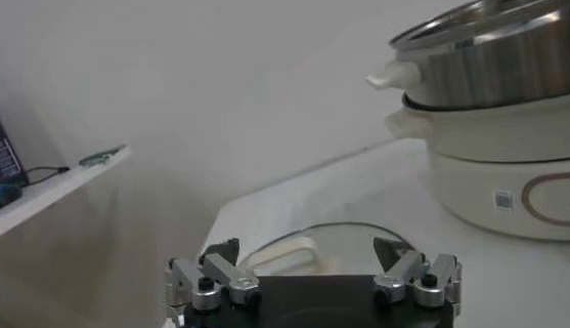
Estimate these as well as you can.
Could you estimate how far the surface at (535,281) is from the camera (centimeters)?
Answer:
28.4 centimeters
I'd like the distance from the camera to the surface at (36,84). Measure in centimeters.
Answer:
74.9 centimeters
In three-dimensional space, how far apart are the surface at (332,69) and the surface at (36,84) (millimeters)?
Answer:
653 millimeters
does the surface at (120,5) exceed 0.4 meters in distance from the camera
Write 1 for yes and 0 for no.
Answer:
1
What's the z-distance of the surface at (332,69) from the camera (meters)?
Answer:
0.689 meters
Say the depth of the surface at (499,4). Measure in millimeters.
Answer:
440 millimeters
